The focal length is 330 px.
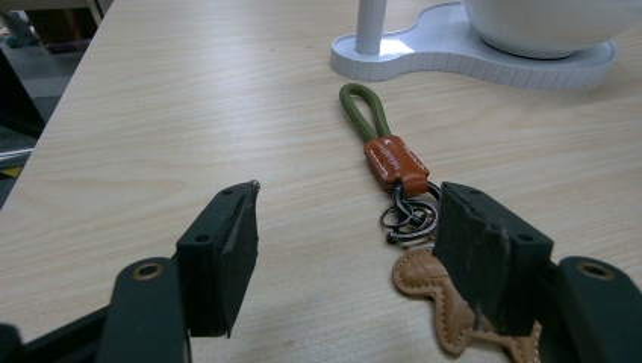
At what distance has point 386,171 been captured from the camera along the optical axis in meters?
0.164

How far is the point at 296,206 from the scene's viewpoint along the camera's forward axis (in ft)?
0.520

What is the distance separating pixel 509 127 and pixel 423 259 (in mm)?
134

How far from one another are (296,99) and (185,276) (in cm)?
17.9

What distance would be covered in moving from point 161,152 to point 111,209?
0.144 ft

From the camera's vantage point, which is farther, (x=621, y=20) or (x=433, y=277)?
(x=621, y=20)

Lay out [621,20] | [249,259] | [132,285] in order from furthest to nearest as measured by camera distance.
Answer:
[621,20]
[249,259]
[132,285]

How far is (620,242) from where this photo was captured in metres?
0.149

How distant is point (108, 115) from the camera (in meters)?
0.209

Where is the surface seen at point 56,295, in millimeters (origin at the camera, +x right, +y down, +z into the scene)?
(-99, 43, 123)

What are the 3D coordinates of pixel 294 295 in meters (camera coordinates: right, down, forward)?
(-0.010, 0.044, 0.126)

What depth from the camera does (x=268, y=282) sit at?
0.129 meters

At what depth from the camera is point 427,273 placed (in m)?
0.128

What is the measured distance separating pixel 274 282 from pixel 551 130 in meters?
0.202

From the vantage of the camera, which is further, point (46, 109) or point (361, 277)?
point (46, 109)

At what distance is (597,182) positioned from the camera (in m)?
0.179

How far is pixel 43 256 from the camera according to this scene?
13.4 cm

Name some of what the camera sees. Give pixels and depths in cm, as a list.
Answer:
- keychain (394, 162): 16.6 cm
